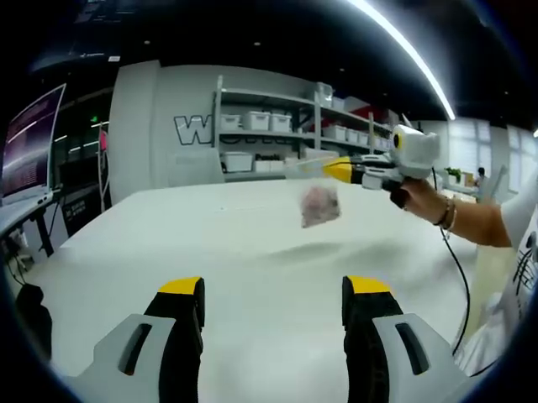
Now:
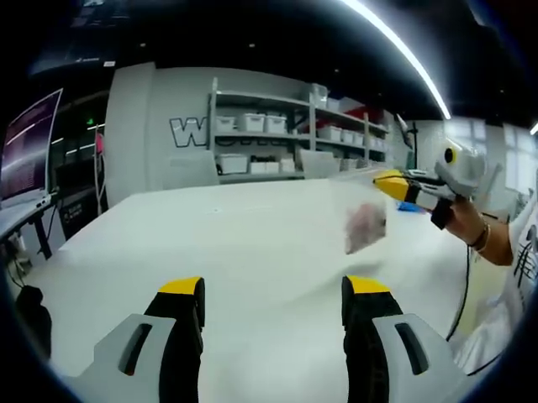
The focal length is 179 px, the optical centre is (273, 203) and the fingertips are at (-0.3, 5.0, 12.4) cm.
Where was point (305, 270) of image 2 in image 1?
[310, 271]
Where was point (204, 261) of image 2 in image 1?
[206, 260]
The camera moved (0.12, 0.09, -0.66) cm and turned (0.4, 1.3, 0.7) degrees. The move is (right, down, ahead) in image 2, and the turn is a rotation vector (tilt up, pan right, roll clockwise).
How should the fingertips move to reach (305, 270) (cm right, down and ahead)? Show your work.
Same point in image 1: (310, 271)
Lens distortion: small
Without the rotation = (310, 271) rotated by (-0.4, -1.3, -0.7) degrees = (307, 272)
Shift in x = 307 − 305 = 2 px, too small to triangulate
Depth by eye ≈ 28.1 cm
Right of the camera ≈ 5.4 cm
Down from the camera ≈ 11.3 cm
From the fingertips = (right, down, depth) − fingertips = (5.4, 11.3, 28.1) − (-0.3, 5.0, 12.4) = (5.7, 6.3, 15.7) cm
Is that point where the fingertips would close? no
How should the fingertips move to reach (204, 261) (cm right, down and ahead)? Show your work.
Same point in image 1: (206, 260)
Lens distortion: small
Without the rotation = (206, 260) rotated by (-0.4, -1.3, -0.7) degrees = (202, 263)
Shift in x = 202 − 204 = -2 px, too small to triangulate
Depth by eye ≈ 30.1 cm
Right of the camera ≈ -12.6 cm
Down from the camera ≈ 10.8 cm
From the fingertips = (right, down, depth) − fingertips = (-12.6, 10.8, 30.1) − (-0.3, 5.0, 12.4) = (-12.3, 5.8, 17.7) cm
Is that point where the fingertips would close? no
